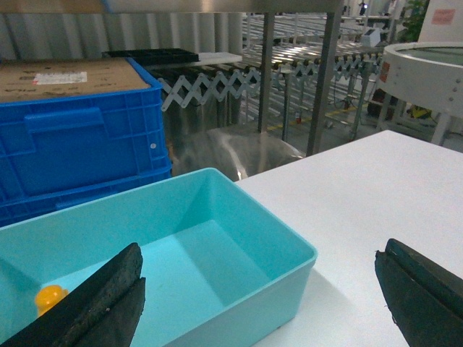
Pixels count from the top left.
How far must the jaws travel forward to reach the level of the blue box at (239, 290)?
0.18 meters.
